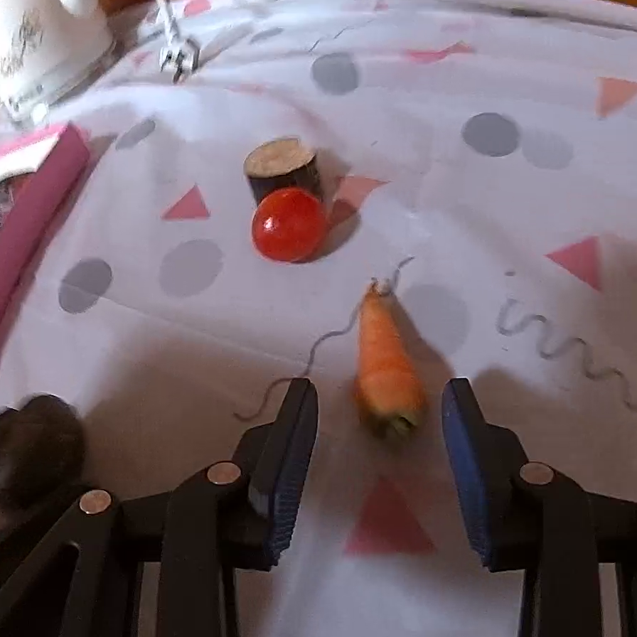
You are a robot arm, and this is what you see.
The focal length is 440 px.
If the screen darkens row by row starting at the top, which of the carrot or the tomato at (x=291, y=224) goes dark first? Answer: the tomato
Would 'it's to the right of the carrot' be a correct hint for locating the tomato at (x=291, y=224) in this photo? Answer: no
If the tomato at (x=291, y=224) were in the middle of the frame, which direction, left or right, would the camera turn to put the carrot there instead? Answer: right
